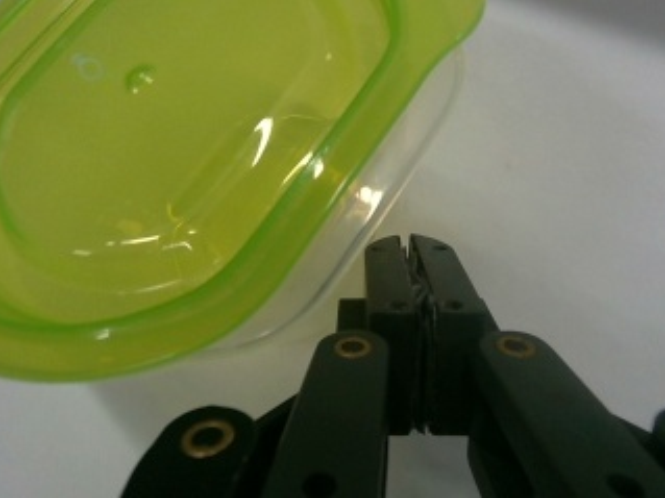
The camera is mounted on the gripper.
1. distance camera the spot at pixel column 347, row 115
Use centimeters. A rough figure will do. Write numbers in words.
Thirteen centimetres
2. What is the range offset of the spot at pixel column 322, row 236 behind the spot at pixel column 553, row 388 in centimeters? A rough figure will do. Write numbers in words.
Six centimetres
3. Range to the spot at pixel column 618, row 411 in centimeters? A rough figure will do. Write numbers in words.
Nine centimetres
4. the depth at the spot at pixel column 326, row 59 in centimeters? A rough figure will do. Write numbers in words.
Fifteen centimetres
